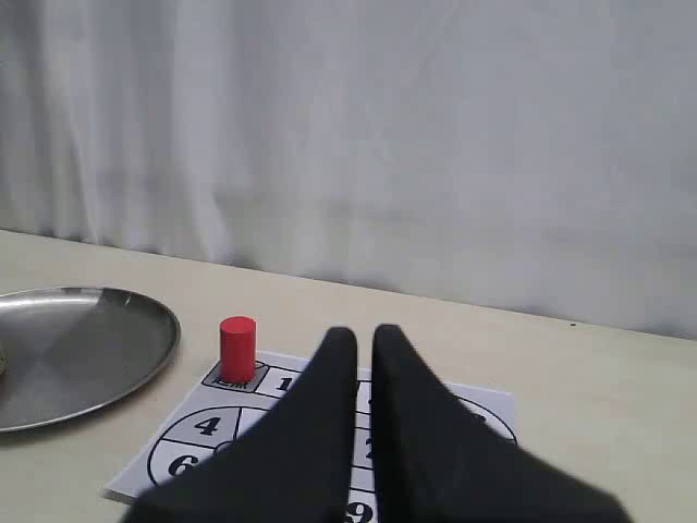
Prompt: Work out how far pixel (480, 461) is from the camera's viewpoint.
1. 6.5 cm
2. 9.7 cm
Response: 1.

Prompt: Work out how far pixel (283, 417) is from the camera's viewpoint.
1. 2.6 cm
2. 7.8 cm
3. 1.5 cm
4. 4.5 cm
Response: 2.

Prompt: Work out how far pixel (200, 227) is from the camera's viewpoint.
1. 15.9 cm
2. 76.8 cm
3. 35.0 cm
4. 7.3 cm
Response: 2.

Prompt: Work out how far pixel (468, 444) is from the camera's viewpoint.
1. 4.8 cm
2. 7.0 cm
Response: 2.

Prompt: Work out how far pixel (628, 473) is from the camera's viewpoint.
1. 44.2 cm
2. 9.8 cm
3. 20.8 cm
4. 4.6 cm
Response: 1.

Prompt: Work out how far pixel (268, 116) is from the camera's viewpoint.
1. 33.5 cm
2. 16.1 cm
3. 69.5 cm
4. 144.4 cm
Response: 3.

